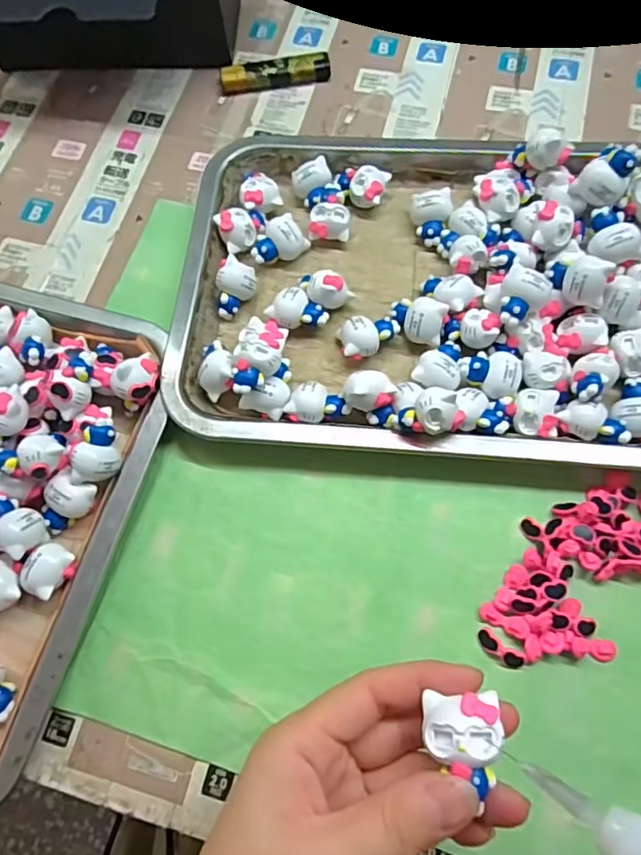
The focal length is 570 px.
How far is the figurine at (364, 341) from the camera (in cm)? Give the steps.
Edge pixels: (336, 332), (399, 332)
Physical span ≈ 3.6 cm
Apparent span = 399 − 336 = 63 px
Distance from the camera = focal length × physical span / apparent span = 570 × 3.6 / 63 = 32.6 cm
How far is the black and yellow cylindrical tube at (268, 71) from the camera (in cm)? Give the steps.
Edge pixels: (219, 82), (330, 65)
Physical span ≈ 8.1 cm
Apparent span = √((330 − 219)² + (82 − 65)²) = 112 px
Distance from the camera = focal length × physical span / apparent span = 570 × 8.1 / 112 = 41.2 cm
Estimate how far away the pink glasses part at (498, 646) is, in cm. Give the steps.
Edge pixels: (477, 634), (524, 665)
Physical span ≈ 2.7 cm
Apparent span = √((524 − 477)² + (665 − 634)²) = 56 px
Distance from the camera = focal length × physical span / apparent span = 570 × 2.7 / 56 = 27.5 cm
